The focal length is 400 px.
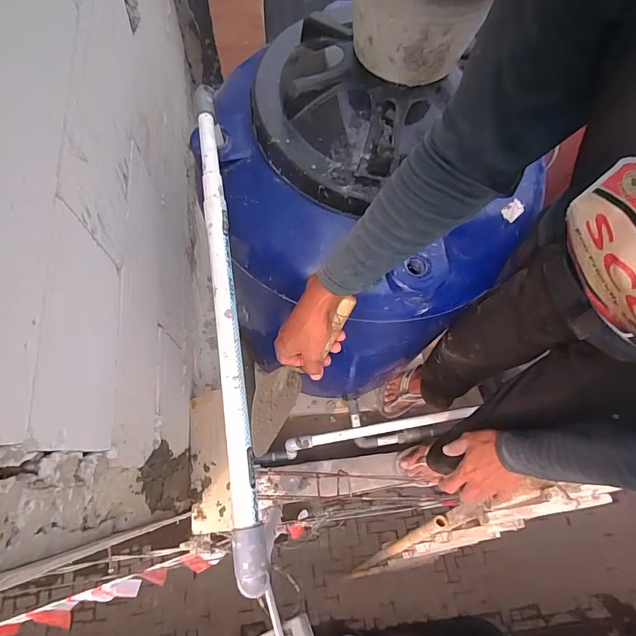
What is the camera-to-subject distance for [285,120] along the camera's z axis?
62.2cm

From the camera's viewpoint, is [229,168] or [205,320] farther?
[205,320]

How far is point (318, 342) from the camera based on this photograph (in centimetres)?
51.1

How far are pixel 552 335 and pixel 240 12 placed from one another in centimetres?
132.0

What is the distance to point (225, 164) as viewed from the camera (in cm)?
65.9

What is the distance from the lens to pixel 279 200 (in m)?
0.635

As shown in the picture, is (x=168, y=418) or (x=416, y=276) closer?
(x=416, y=276)

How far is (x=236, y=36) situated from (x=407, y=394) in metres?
1.302

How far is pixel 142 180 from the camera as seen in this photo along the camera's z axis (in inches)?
33.28

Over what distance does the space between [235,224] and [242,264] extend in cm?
6.7

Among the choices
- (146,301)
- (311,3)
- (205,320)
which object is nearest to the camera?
(146,301)

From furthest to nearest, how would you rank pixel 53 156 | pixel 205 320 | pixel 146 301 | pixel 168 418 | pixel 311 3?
pixel 311 3 > pixel 205 320 > pixel 168 418 > pixel 146 301 > pixel 53 156

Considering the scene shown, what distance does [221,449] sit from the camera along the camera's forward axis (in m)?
0.940

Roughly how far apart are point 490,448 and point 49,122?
78.7 centimetres

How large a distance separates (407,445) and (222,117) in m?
0.979

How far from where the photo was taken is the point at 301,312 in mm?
516

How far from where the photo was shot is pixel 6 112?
0.503m

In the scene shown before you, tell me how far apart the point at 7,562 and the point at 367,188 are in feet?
1.950

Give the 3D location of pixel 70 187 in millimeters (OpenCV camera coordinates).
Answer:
(-321, -168, 506)

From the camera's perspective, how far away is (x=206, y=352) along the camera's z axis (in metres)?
1.199

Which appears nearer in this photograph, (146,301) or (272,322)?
(146,301)

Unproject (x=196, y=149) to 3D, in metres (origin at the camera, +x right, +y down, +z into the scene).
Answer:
(-0.204, -0.280, 0.666)

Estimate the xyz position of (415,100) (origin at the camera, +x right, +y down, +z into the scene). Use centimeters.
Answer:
(13.9, -31.1, 59.2)
